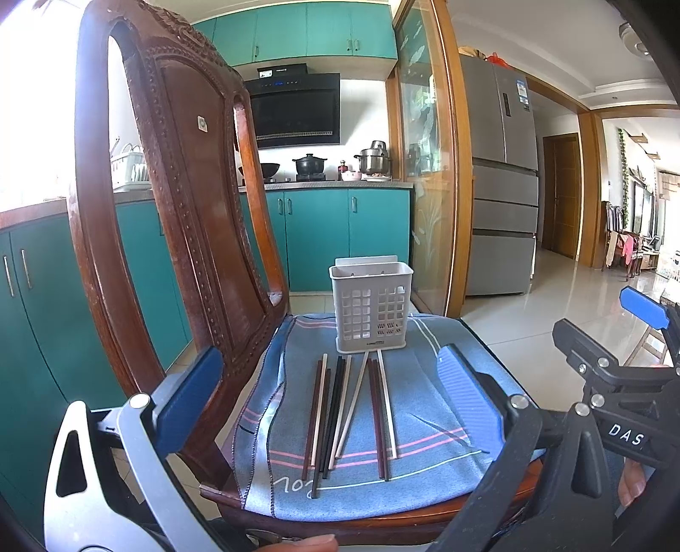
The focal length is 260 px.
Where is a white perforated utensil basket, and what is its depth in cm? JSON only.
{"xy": [372, 288], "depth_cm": 43.8}
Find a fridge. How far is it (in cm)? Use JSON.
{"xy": [499, 106], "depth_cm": 128.0}
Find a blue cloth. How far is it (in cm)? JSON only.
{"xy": [437, 466], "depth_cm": 21.7}
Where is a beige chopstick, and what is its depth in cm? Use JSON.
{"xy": [352, 403], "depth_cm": 34.2}
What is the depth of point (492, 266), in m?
1.607
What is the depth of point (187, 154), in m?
0.254
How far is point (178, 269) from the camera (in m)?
0.250
